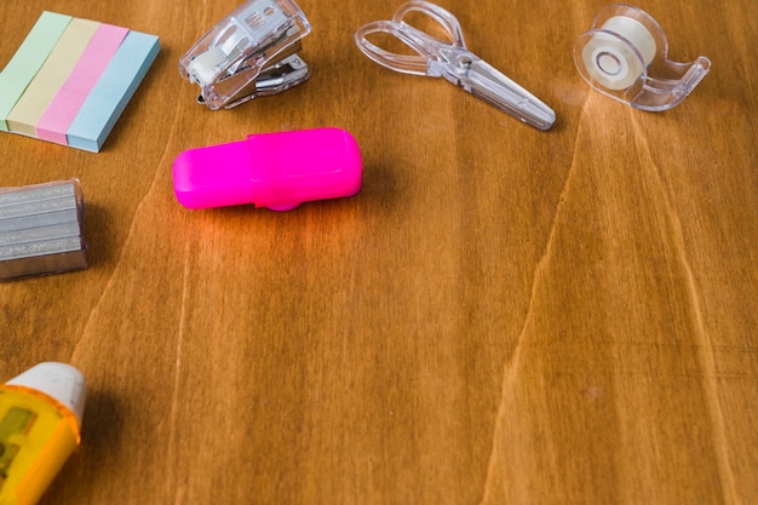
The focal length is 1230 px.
Find the true width of the roll of tape located at [619, 52]. Answer in cm. A rough figure will do.
3 centimetres
Of the pink sticky note located at [80, 84] and the white cap located at [56, 384], name the bigger one.
the pink sticky note
I'd like the real length of the blue sticky note located at [113, 91], please. Answer in cm. A rough figure will do.
5 centimetres
Check which of the white cap located at [56, 384] and the pink sticky note located at [80, 84] is farther from the camera.
the pink sticky note
What is the longest dimension of the yellow sticky note located at [51, 76], in cm? A rough figure will do.
5 centimetres
